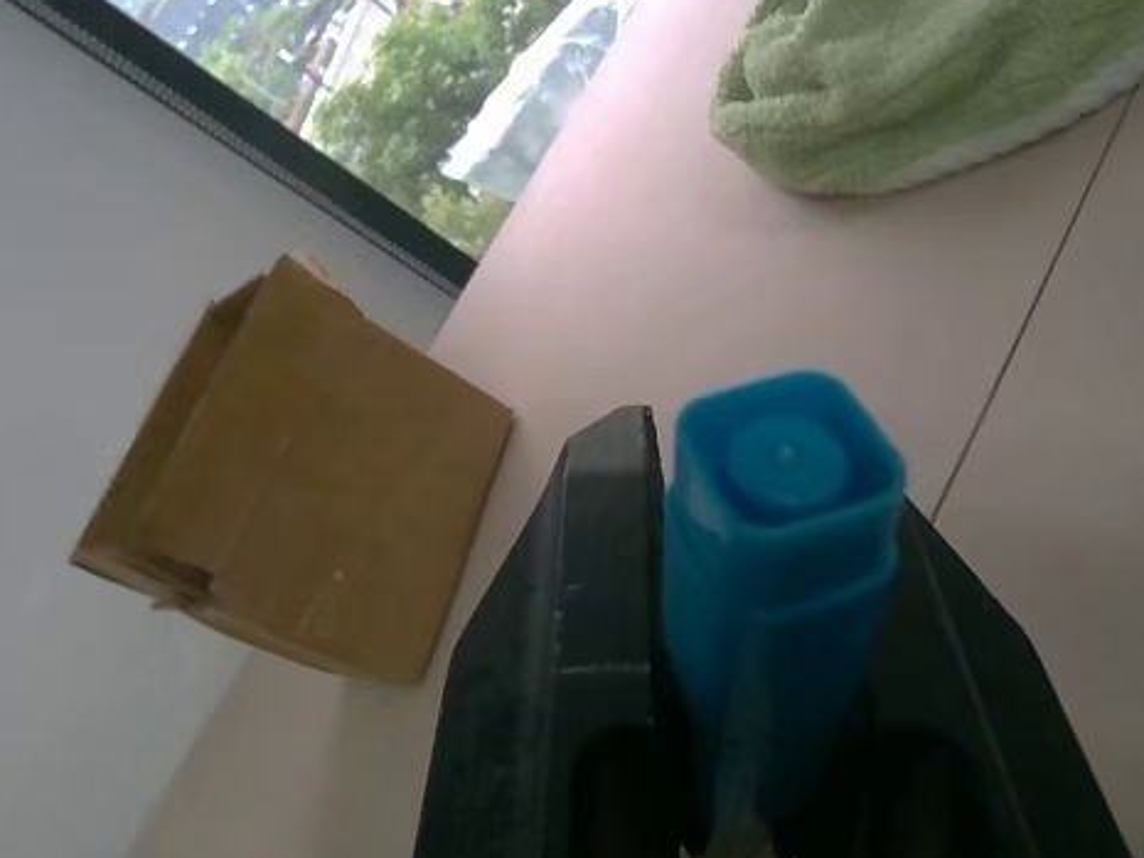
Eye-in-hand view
For this image, determine the depth of the blue pen at pixel (778, 532).
Answer:
around 5.7 cm
What's the real length of the blue pen at pixel (778, 532), longest dimension?
Answer:
around 3.0 cm
Determine whether the blue pen at pixel (778, 532) is wider than 3 cm. Return a boolean.
Answer:
false
